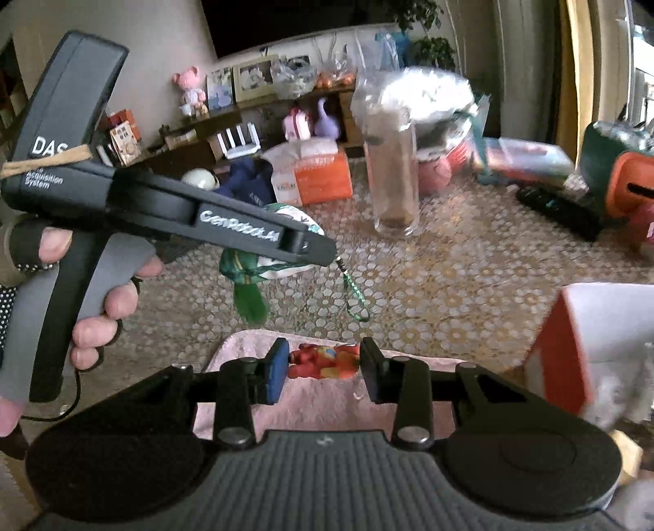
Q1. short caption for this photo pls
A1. Handheld grippers over a cluttered table

Q2. The spot at pixel x=372, y=133 vs the spot at pixel x=249, y=72: is the first one nearer the camera?
A2. Yep

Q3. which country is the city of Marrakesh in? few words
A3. Morocco

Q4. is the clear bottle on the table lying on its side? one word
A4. No

Q5. Estimate how far from the lens the pink cloth at x=245, y=347 is. I need it in centimeters.
A5. 31.8

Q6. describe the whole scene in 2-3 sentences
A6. A hand holds a dark gray gripper device over a cluttered table with a patterned cover, while another gripper's black jaws show at the bottom of the view. A small red and yellow item sits on a pink cloth in front of those jaws. Around it are a clear bottle, a black remote, boxes and bags, with a shelf of figurines and photos against the wall behind.

